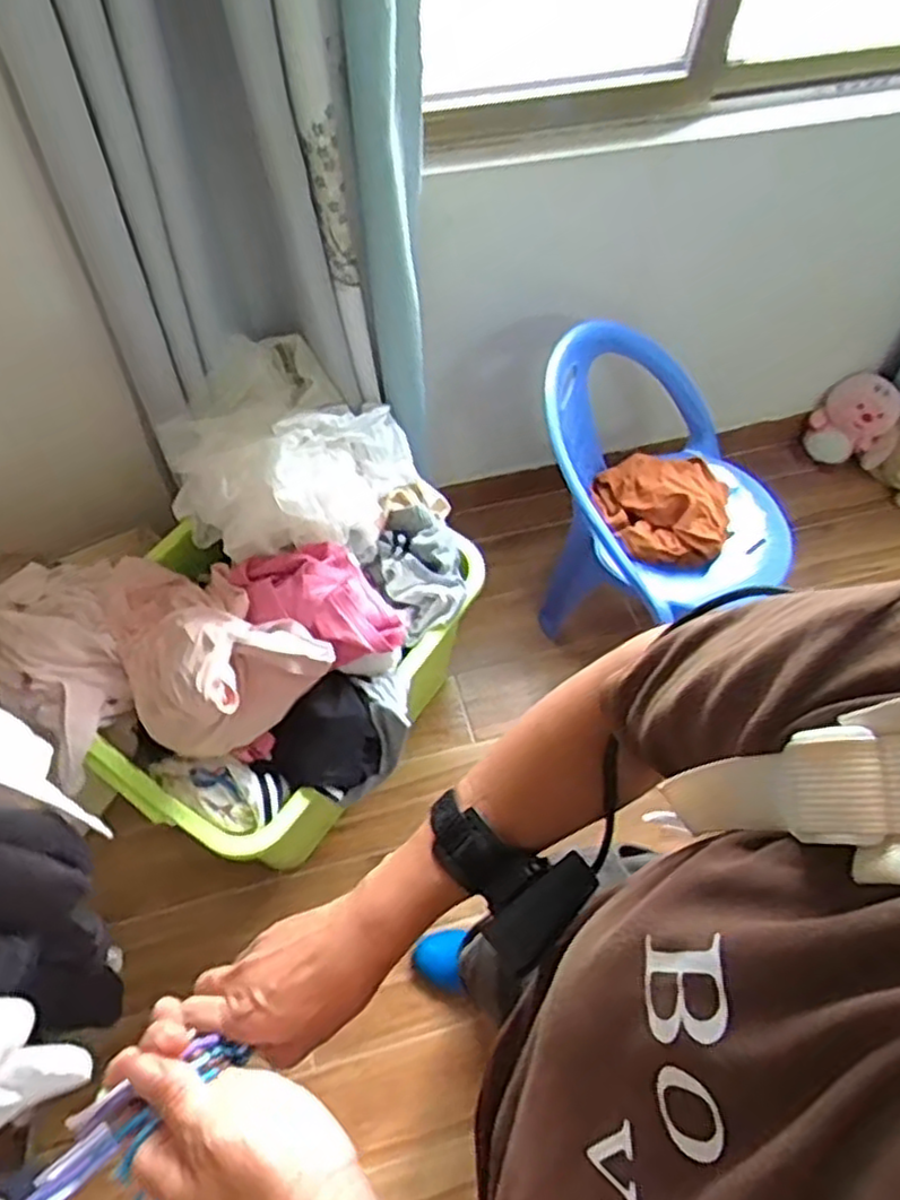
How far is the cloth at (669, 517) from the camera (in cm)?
139.9
